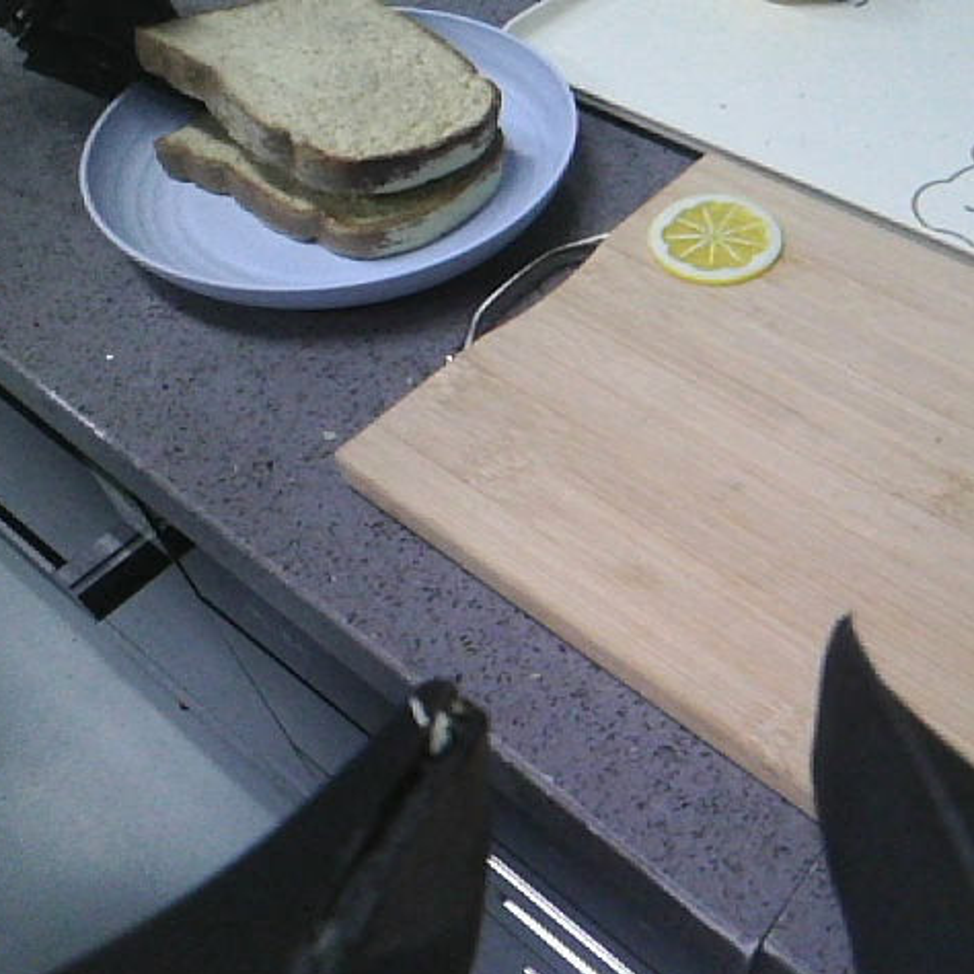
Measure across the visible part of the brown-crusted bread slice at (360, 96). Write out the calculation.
Real size ≈ 13.5 cm
Edges: (192, 96), (500, 96)
Size in the image = 500 − 192 = 308 px
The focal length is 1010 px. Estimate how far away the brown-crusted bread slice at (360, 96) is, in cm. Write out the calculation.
Distance from the camera = focal length × real size / size in the image = 1010 × 13.5 / 308 = 44.3 cm
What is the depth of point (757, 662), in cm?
31.4
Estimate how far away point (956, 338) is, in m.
0.404
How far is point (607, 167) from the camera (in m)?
0.505
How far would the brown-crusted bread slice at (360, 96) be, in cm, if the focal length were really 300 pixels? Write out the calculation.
Distance from the camera = focal length × real size / size in the image = 300 × 13.5 / 308 = 13.1 cm
